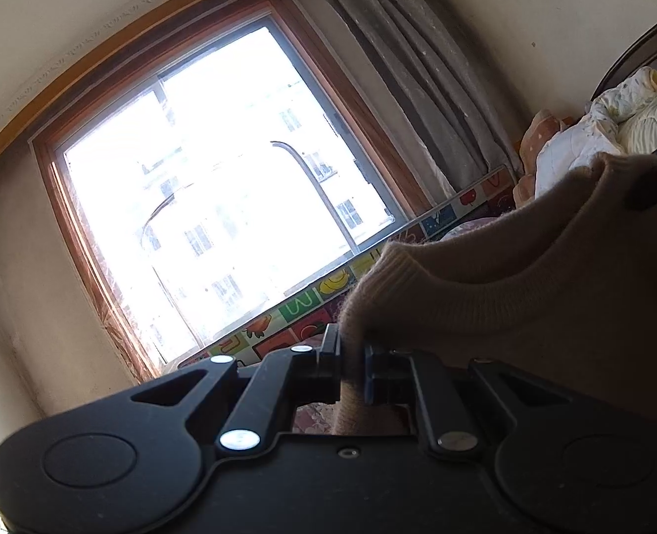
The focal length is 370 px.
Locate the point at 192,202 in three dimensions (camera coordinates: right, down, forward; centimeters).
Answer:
(-59.4, -27.5, 152.0)

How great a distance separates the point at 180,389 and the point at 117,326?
170.6 cm

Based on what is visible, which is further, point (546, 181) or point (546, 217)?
point (546, 181)

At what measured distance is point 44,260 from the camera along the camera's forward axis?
145.6cm

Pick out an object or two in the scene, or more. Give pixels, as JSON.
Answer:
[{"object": "light brown knitted sweater", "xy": [571, 319]}]

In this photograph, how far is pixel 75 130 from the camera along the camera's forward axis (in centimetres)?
149.0

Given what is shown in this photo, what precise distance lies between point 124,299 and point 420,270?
1704 millimetres

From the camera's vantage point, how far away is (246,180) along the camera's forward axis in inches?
60.46

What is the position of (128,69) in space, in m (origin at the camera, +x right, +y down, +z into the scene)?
(-1.019, -0.964, 1.459)

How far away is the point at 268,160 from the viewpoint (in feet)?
5.060

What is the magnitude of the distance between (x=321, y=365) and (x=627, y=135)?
0.875 metres

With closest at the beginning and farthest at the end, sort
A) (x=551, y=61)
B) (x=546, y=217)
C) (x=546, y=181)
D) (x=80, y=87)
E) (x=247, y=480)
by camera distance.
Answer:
1. (x=247, y=480)
2. (x=546, y=217)
3. (x=546, y=181)
4. (x=551, y=61)
5. (x=80, y=87)

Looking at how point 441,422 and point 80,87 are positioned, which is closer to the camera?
point 441,422

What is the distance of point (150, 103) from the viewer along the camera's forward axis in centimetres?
152.7

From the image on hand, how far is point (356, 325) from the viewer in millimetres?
131

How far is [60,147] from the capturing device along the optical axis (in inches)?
58.84

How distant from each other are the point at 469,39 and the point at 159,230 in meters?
1.774

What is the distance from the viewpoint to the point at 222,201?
60.22 inches
